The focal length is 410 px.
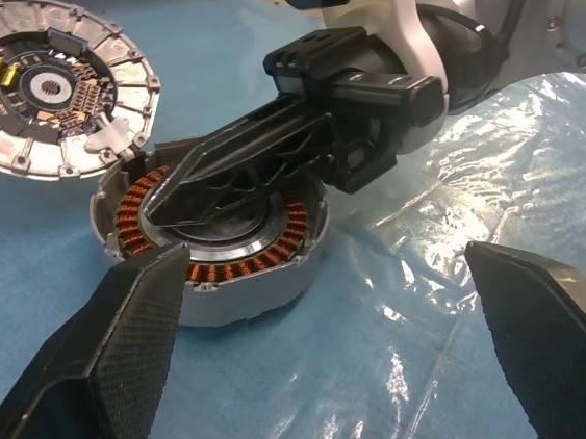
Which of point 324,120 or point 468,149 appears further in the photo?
point 468,149

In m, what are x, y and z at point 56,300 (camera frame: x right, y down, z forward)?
(-0.101, 0.034, 0.172)

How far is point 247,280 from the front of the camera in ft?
0.48

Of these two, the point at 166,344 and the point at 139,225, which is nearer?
the point at 166,344

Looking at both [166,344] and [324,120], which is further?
[324,120]

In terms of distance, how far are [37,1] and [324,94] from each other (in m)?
0.14

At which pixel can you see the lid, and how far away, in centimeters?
(43, 89), 17.4 centimeters

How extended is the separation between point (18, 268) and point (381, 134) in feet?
0.56

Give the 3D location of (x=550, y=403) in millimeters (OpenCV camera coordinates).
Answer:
(45, 32, 73)

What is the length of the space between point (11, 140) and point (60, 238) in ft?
0.19

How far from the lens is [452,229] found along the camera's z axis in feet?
0.79

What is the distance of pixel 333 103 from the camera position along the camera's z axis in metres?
0.15

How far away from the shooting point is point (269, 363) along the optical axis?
0.16m

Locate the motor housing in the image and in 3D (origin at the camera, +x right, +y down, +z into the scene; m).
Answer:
[213, 242], at (-0.030, 0.009, 0.156)

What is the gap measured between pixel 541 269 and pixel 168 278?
74 mm

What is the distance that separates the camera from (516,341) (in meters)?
0.08

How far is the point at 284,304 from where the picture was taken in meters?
0.17

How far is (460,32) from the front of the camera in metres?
0.16

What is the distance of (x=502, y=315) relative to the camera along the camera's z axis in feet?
0.29
